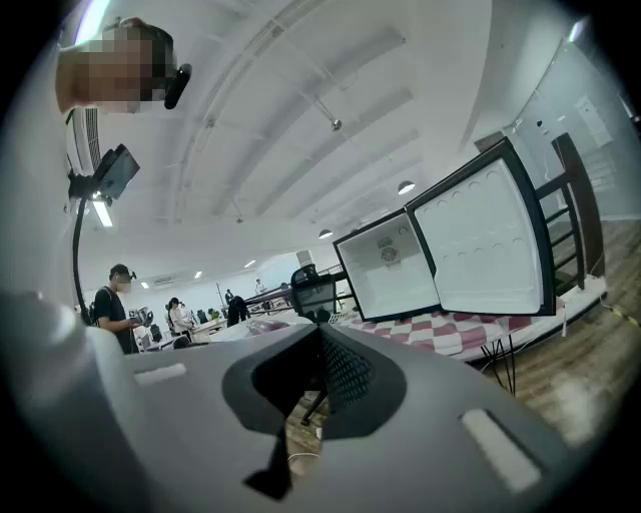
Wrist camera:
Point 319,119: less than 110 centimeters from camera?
no
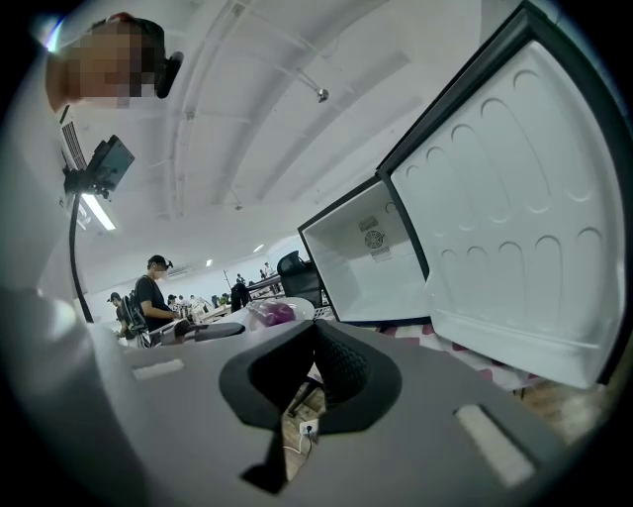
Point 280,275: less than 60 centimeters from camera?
no
